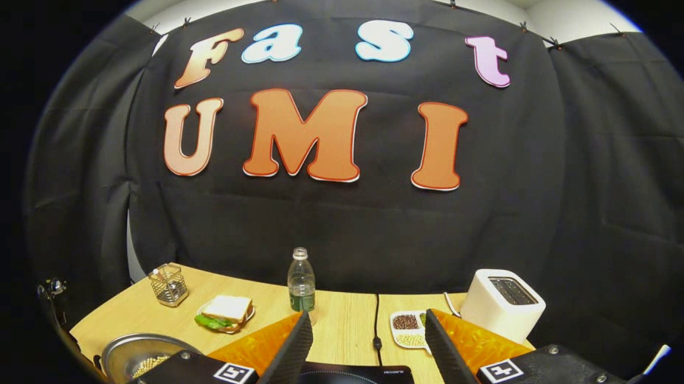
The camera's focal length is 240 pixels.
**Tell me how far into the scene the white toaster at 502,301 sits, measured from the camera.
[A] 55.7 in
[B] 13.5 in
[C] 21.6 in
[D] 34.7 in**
B

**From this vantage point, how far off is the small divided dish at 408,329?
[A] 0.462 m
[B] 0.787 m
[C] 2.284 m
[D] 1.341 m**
A

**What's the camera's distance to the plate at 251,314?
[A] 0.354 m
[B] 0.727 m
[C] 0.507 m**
C

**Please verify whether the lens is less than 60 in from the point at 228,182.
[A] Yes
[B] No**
A

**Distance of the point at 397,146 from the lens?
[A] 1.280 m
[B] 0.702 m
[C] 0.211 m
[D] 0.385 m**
B

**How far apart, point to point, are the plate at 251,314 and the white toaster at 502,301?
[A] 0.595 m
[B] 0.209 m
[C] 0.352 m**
A

